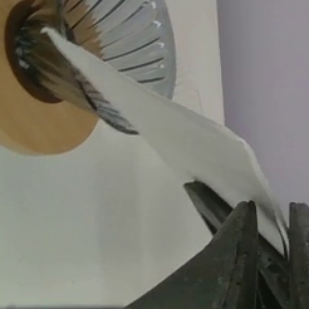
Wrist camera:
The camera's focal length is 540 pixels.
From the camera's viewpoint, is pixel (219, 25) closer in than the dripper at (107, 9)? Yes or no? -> no
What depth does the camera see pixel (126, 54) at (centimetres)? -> 35.9 centimetres
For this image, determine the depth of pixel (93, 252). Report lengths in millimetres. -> 534 millimetres
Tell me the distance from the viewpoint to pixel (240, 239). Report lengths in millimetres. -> 111 millimetres
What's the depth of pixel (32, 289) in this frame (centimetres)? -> 46.3 centimetres
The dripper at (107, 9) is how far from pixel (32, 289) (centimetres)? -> 23.8 centimetres
